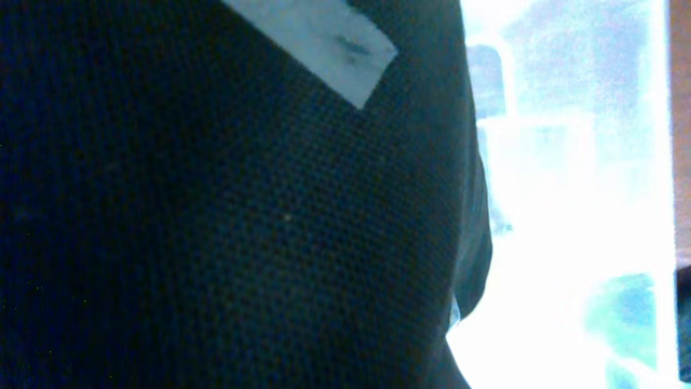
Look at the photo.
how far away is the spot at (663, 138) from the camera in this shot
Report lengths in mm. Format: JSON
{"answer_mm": 170}
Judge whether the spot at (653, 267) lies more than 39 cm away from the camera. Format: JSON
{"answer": false}
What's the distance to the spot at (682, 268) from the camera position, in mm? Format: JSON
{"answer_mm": 315}
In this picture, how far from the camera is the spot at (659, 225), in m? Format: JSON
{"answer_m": 0.178}
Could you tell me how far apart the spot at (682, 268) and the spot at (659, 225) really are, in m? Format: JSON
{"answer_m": 0.207}
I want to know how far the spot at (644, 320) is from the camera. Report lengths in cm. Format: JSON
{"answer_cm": 19.4}
